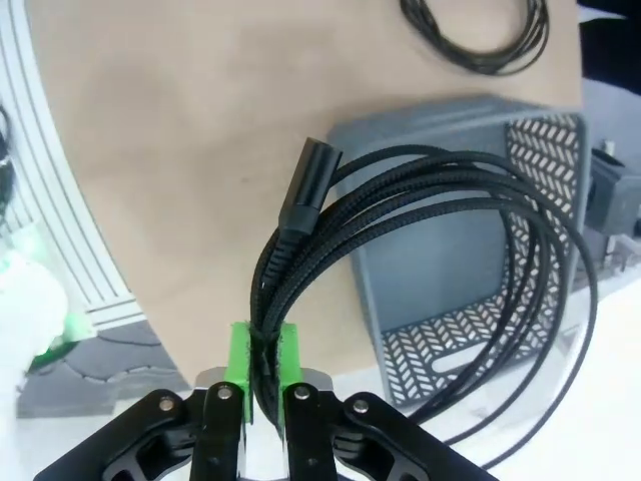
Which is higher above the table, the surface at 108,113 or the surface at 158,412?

the surface at 158,412

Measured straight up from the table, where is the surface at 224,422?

28.7 cm

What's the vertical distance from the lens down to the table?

34.3 cm

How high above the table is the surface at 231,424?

28.8 cm

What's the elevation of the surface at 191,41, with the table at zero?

0.0 cm

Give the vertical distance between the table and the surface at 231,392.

27.4 cm

